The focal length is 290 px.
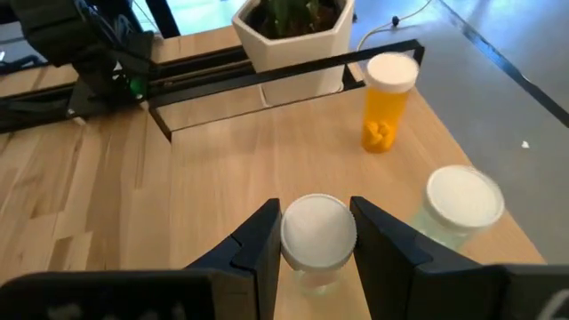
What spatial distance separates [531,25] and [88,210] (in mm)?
2567

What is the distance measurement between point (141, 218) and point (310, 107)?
0.255 m

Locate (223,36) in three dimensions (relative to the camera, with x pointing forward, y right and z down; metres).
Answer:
(0.564, -0.131, -0.244)

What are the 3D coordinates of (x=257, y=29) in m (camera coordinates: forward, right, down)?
(0.360, -0.042, -0.164)

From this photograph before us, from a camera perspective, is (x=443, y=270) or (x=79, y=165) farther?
(x=79, y=165)

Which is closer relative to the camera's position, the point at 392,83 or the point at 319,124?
the point at 392,83

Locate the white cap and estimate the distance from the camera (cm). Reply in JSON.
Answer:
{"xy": [295, 233], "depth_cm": 9.5}

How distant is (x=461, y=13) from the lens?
2034mm

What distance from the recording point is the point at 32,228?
1.152 ft

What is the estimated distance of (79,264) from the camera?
0.320 m

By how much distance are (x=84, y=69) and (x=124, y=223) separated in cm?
24.3

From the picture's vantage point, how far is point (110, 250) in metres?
0.326

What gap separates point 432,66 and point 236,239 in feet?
6.488

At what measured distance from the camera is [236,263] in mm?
61

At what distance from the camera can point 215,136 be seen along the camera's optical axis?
219 mm

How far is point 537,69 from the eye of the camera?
1641 millimetres

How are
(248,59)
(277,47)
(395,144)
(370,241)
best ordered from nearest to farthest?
(370,241)
(395,144)
(277,47)
(248,59)

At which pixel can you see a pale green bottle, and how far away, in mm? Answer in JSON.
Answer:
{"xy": [460, 206], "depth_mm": 101}

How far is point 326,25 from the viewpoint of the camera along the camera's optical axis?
33.3 centimetres

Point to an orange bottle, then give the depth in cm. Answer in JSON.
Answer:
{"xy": [388, 101], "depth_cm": 16.0}
